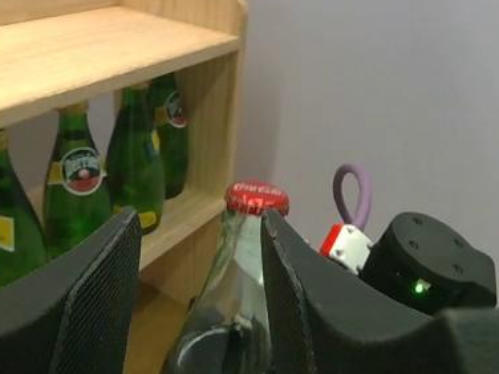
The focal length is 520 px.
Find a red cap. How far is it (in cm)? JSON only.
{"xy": [250, 196], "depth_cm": 21.2}
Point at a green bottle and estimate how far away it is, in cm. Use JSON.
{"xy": [134, 169], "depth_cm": 55.6}
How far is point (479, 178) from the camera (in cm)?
63.6
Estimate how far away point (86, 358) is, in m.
0.086
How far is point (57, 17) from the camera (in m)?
0.586
